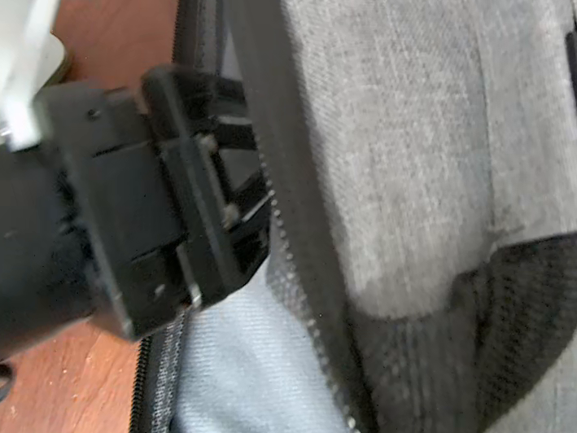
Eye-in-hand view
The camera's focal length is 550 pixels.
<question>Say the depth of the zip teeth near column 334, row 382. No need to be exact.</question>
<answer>about 9 centimeters</answer>
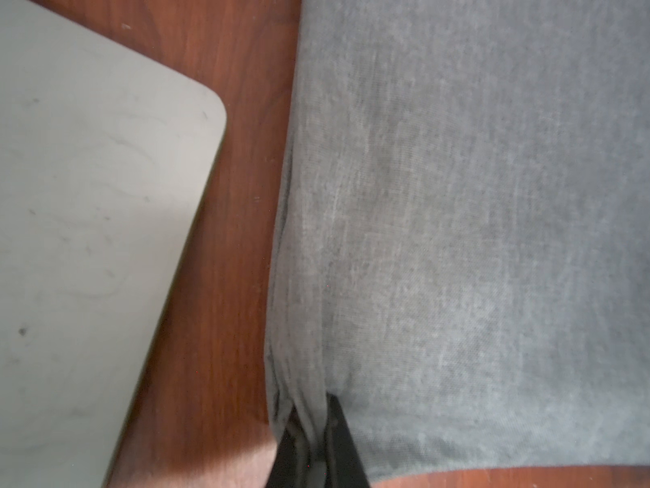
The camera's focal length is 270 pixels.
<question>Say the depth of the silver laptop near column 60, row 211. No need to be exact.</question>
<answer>about 8 centimeters</answer>
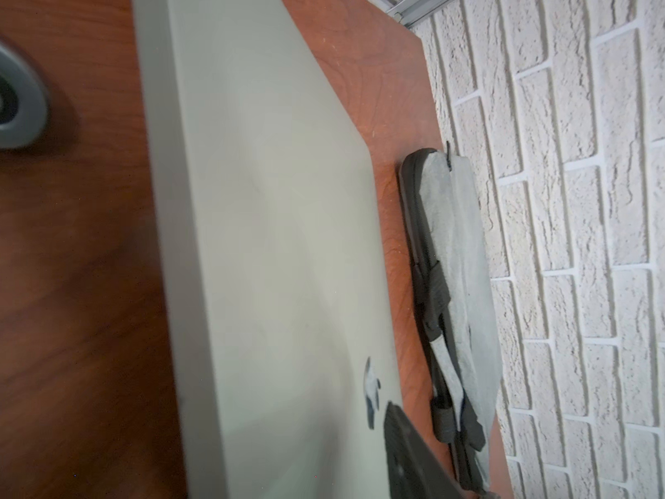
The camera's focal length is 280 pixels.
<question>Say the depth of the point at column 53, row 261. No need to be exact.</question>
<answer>about 8 centimeters</answer>
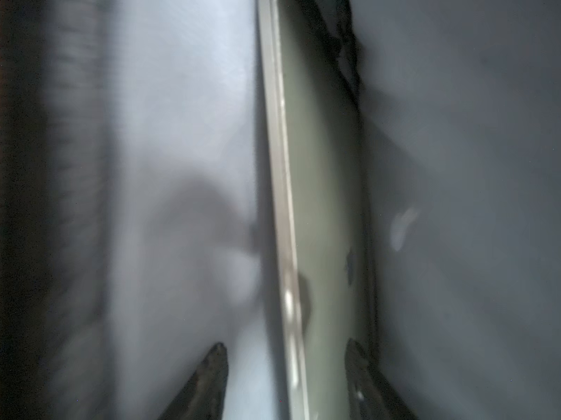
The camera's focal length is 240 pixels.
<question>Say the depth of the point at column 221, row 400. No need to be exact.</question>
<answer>about 8 centimeters</answer>
